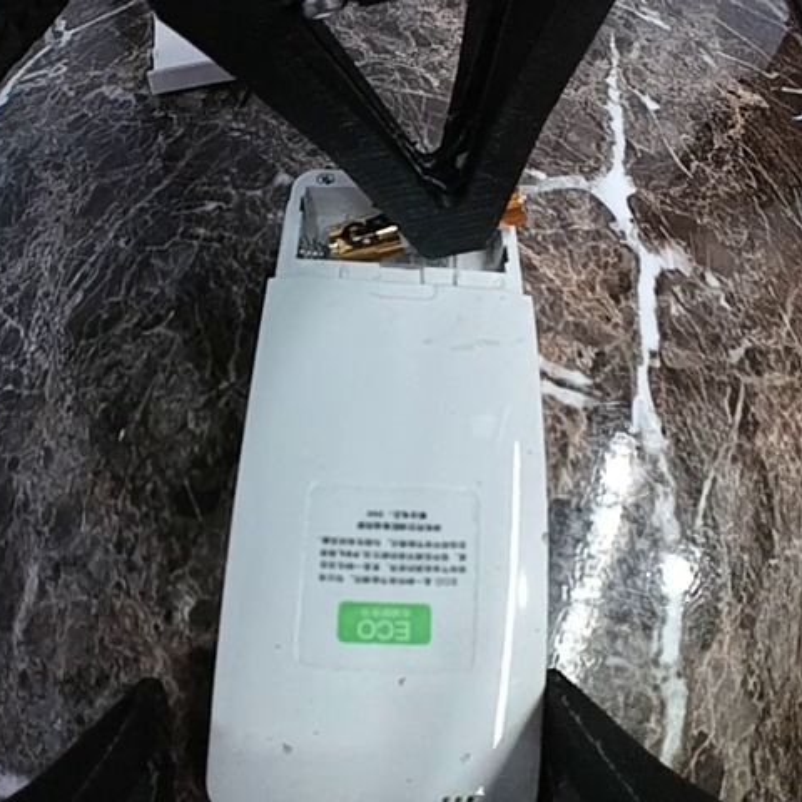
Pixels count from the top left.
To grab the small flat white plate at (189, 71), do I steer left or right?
Confirmed: left.
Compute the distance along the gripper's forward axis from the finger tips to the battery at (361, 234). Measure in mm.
Around 61 mm forward.
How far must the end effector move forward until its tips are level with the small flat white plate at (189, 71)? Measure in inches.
4.9 in or so.
